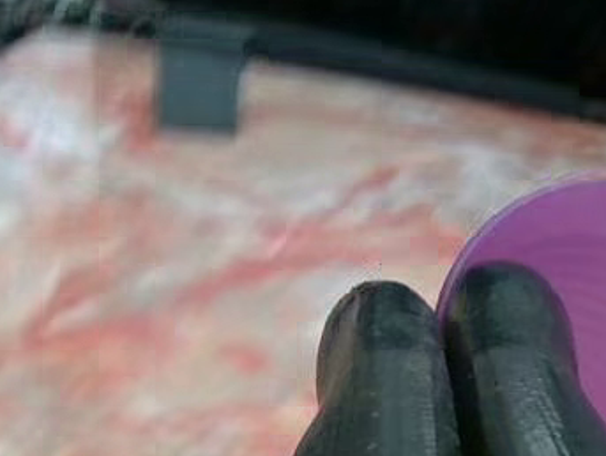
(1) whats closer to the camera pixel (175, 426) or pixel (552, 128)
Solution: Pixel (175, 426) is nearer.
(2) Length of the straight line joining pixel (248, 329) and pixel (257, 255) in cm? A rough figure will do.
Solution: Best guess: 7 cm.
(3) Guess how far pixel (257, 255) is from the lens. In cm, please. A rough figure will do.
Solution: Roughly 42 cm from the viewpoint.
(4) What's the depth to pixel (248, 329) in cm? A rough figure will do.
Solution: The camera is 35 cm from pixel (248, 329).
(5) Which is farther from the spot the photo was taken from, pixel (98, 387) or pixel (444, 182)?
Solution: I think pixel (444, 182).
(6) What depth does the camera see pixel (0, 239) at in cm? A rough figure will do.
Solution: Its depth is about 39 cm.
